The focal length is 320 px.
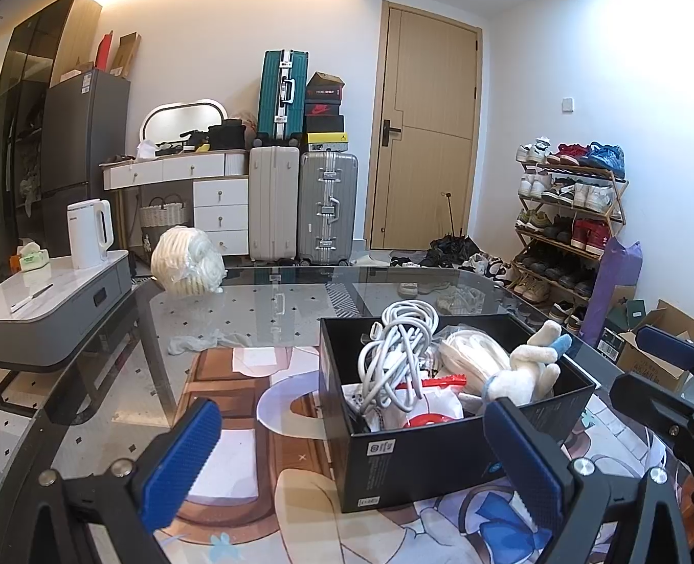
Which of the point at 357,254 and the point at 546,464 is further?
the point at 357,254

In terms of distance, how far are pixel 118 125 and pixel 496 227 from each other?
3024 millimetres

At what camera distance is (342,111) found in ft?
6.949

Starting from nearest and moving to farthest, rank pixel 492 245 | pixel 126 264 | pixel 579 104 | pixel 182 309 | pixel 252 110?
1. pixel 182 309
2. pixel 126 264
3. pixel 579 104
4. pixel 252 110
5. pixel 492 245

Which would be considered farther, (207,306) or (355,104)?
(355,104)

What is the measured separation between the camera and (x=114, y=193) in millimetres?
1629

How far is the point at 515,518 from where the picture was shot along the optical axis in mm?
137

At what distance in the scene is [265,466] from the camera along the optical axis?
0.179m

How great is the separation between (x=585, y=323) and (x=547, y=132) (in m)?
1.320

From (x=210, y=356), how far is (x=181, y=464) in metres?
0.246

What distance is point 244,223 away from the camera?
1834 millimetres

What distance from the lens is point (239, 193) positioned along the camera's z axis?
1.766 metres

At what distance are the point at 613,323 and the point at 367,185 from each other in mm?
1933

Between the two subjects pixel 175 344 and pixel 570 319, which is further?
pixel 570 319

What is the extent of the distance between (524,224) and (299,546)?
193.2 cm

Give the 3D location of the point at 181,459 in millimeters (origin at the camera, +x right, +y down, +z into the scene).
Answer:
(-48, 49, 70)

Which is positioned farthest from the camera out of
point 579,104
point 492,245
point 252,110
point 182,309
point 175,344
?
point 492,245

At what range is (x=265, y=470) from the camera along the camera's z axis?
176 mm

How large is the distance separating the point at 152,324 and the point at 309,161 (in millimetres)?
1610

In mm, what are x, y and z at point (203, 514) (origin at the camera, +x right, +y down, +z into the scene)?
(-87, 135, 134)

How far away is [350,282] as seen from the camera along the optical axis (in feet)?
1.802

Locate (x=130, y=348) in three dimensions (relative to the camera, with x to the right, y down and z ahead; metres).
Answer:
(-0.253, 0.072, 0.297)

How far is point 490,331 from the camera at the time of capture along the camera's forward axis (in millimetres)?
267
